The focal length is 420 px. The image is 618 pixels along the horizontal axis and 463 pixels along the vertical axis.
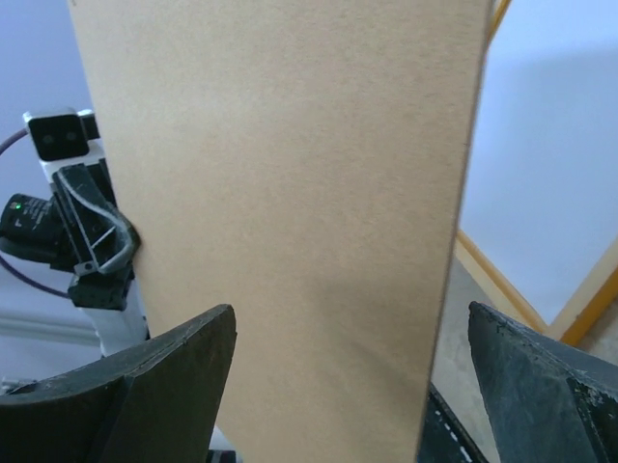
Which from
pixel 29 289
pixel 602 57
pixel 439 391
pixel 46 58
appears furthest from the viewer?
pixel 29 289

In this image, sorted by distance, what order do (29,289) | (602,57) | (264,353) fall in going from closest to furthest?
(264,353)
(602,57)
(29,289)

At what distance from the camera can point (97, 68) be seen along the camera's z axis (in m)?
0.286

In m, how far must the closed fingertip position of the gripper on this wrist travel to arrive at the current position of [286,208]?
0.046

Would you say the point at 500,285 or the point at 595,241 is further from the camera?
the point at 500,285

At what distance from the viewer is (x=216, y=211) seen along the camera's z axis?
0.694ft

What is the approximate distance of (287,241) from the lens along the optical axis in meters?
0.169

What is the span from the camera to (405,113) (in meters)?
0.107

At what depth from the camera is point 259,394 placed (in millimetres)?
251

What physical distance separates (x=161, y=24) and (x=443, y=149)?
0.155 metres

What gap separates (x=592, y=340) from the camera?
286 millimetres

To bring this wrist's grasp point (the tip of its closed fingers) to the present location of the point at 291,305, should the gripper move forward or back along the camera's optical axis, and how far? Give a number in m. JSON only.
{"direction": "forward", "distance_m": 0.035}

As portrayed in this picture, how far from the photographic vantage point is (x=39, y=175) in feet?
2.663

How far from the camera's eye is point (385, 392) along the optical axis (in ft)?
0.492

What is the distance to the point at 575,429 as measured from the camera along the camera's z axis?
70 millimetres

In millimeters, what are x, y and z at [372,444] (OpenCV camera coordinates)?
(26, 86, 166)

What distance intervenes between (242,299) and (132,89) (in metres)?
0.136

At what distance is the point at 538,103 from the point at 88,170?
428 millimetres

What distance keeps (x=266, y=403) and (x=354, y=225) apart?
0.154 meters

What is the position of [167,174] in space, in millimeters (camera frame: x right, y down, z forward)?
(-80, -33, 249)

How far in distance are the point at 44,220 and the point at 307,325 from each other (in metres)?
0.377

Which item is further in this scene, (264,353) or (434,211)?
(264,353)

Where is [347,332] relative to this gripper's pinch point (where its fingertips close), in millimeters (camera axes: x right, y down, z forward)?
(0, 10, 10)

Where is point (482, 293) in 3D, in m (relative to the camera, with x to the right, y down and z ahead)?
(0.176, 0.063, 0.408)

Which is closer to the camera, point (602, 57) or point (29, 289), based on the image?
point (602, 57)

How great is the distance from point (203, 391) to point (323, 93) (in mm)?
92

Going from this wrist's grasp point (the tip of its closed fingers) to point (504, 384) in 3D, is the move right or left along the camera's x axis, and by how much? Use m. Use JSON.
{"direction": "right", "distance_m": 0.037}
